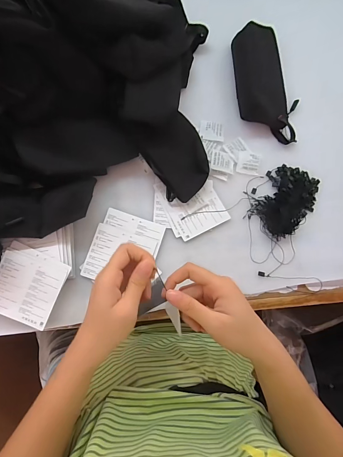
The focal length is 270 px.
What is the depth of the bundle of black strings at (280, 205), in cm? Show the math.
Edges: (316, 178), (267, 235)
Physical span ≈ 12.8 cm
Span in pixels = sqrt((316 - 267)^2 + (235 - 178)^2) = 75 px
Distance from the camera = focal length * physical span / span in pixels = 270 * 12.8 / 75 = 46.1 cm
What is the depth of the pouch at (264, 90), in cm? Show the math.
Edges: (260, 24), (280, 143)
Physical span ≈ 21.3 cm
Span in pixels = sqrt((280 - 260)^2 + (143 - 24)^2) = 121 px
Distance from the camera = focal length * physical span / span in pixels = 270 * 21.3 / 121 = 47.5 cm
